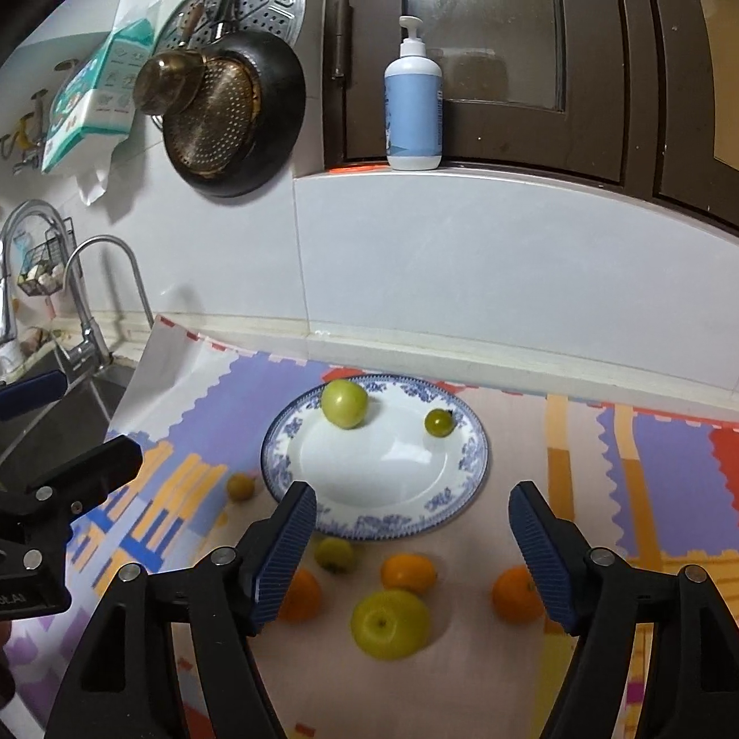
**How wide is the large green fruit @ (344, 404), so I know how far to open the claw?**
The large green fruit @ (344, 404) has a width of 5 cm.

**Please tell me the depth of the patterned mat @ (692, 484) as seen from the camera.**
From the lens, the patterned mat @ (692, 484) is about 29 cm away.

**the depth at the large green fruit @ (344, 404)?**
The range from the camera to the large green fruit @ (344, 404) is 34 cm.

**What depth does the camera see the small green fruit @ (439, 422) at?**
Relative to the camera, the small green fruit @ (439, 422) sits at a depth of 35 cm.

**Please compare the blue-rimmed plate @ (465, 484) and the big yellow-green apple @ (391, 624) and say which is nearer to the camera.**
Looking at the blue-rimmed plate @ (465, 484) and the big yellow-green apple @ (391, 624), what sits nearer the lens is the big yellow-green apple.

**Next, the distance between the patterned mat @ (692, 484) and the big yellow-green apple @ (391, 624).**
In the real scene, the patterned mat @ (692, 484) and the big yellow-green apple @ (391, 624) are separated by 34 cm, point to point.

